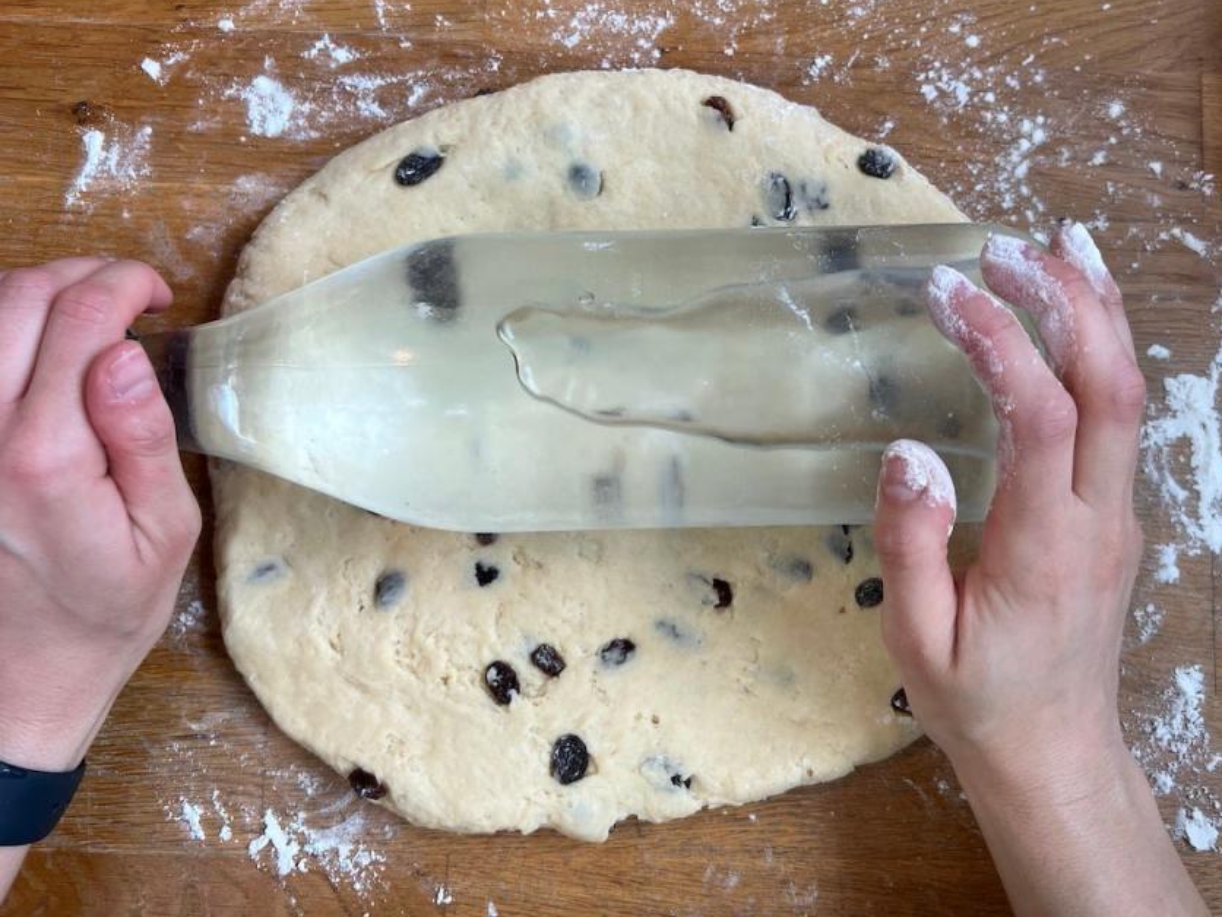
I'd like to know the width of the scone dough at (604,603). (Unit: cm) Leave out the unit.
21.5
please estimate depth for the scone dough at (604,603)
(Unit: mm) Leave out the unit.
456
